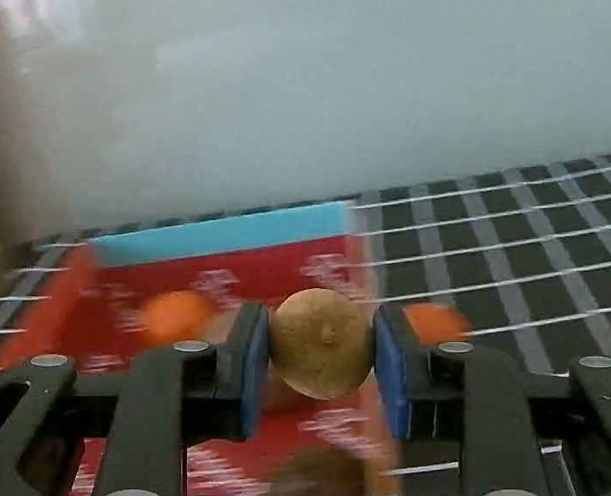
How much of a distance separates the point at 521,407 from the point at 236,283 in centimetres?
32.5

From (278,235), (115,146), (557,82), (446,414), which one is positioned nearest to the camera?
(446,414)

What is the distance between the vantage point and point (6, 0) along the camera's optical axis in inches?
21.26

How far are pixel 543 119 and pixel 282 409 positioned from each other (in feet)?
1.199

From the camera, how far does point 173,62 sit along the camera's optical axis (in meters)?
0.549

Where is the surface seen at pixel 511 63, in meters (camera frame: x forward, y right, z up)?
(0.515, 0.175, 0.154)

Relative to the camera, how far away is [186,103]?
22.20 inches

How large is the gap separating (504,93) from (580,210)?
14.2 centimetres

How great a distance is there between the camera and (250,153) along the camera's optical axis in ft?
1.889

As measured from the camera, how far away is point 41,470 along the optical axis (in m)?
0.077

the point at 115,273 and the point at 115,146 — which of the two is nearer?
the point at 115,273

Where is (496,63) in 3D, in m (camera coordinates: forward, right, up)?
(0.516, 0.162, 0.154)

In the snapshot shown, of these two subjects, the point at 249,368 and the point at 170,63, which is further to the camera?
the point at 170,63

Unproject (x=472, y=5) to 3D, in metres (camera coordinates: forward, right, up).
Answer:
(0.499, 0.140, 0.199)

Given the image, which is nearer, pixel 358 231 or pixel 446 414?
pixel 446 414

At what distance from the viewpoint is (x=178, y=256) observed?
0.398m

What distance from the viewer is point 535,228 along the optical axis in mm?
427

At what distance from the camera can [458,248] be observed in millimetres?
428

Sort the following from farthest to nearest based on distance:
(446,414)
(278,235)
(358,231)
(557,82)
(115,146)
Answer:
(115,146) → (557,82) → (278,235) → (358,231) → (446,414)

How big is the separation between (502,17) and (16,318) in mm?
455

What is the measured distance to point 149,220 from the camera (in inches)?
24.22

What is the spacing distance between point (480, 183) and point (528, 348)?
0.224 meters

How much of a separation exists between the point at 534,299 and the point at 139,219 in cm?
39.6
